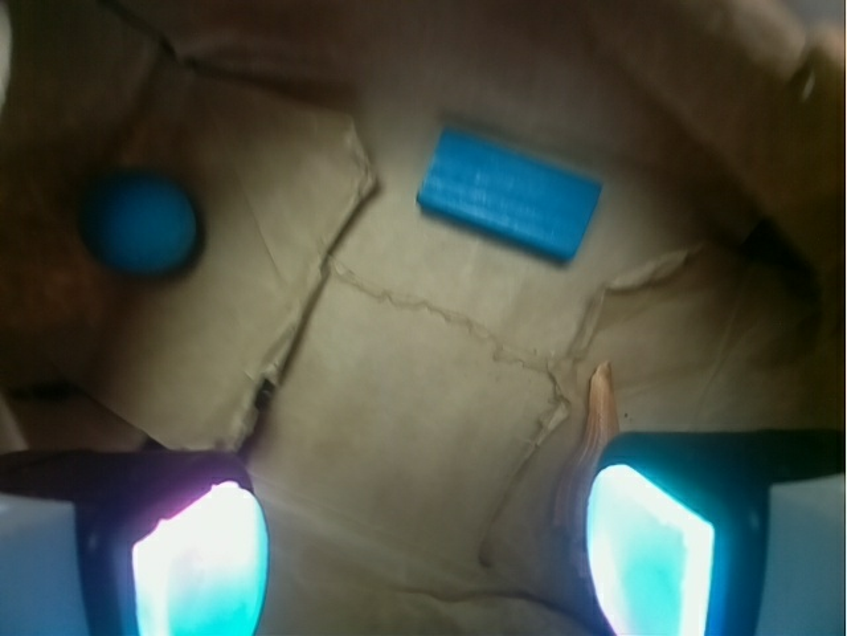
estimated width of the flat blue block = 0.03 meters
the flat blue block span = 0.06 meters
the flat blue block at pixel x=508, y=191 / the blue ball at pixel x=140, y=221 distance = 0.14 meters
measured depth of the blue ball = 0.17 meters
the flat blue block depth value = 0.16 meters
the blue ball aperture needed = 0.05 meters
